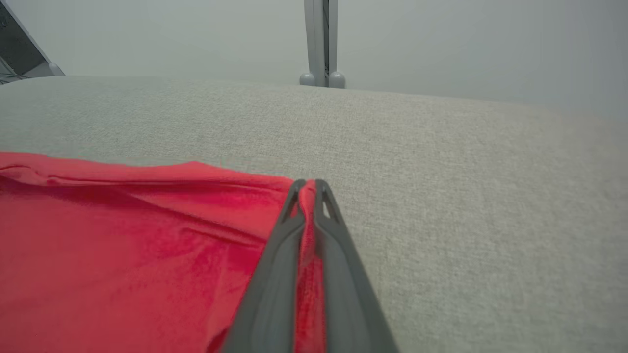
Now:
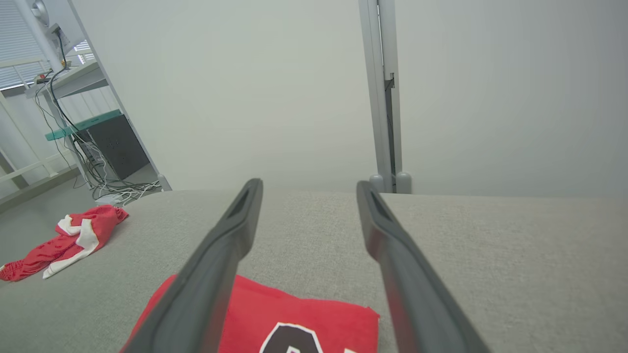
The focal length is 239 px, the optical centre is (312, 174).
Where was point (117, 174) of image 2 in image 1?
[13, 70]
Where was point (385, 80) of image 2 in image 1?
out of view
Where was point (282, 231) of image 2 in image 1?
[141, 117]
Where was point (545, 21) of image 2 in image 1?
out of view
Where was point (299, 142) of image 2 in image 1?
[214, 21]
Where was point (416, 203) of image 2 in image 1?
[322, 93]
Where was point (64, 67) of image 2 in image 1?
out of view
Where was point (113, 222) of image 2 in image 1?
out of view
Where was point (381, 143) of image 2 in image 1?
[313, 31]
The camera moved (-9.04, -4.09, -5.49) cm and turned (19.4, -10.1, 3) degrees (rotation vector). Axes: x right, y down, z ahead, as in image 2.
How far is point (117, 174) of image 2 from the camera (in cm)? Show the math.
Same point in image 1: (13, 70)
Lens distortion: too large to triangulate
Estimated depth ~ 179.1 cm
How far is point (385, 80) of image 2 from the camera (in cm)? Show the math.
Same point in image 1: out of view, so can't triangulate
Estimated depth ~ 53.4 cm
